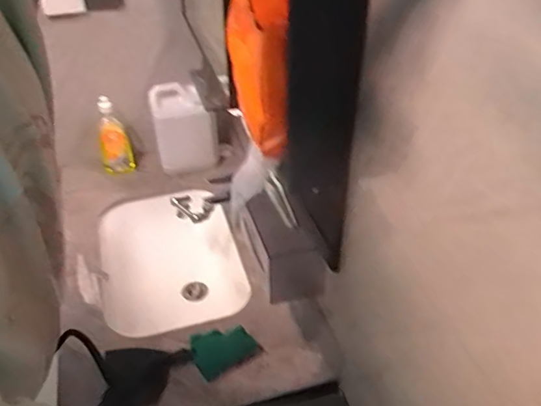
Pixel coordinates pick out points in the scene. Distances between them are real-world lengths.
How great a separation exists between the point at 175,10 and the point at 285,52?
0.693 metres

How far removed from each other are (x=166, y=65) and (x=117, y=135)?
0.702 ft

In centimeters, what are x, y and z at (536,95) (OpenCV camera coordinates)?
(17.1, -6.9, 31.8)

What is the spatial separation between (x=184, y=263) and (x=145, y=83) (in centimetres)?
47.1

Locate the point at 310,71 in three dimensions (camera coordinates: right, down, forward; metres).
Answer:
(0.050, -0.164, 0.619)

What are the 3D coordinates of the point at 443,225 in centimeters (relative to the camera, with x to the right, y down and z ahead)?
(15.8, 2.0, 45.2)

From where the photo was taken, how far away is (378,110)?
0.526 m

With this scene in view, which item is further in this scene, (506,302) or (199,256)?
(199,256)

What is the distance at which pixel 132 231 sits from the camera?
50.67 inches

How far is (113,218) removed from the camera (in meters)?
1.294

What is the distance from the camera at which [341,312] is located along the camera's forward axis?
860mm

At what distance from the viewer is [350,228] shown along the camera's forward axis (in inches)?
27.54

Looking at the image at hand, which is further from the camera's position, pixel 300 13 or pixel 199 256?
pixel 199 256

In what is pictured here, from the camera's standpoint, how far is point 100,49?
124.6 cm

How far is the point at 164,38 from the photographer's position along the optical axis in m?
1.201

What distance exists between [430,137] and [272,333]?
0.598 m

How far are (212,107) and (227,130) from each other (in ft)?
0.780

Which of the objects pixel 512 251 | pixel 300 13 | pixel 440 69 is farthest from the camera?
pixel 300 13

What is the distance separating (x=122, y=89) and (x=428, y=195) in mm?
1023

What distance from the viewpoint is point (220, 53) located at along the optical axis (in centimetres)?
118.5

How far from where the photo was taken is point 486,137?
36.9 cm

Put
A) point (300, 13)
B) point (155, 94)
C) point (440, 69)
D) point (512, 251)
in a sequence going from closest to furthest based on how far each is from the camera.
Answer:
point (512, 251)
point (440, 69)
point (300, 13)
point (155, 94)

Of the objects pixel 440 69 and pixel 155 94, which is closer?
pixel 440 69
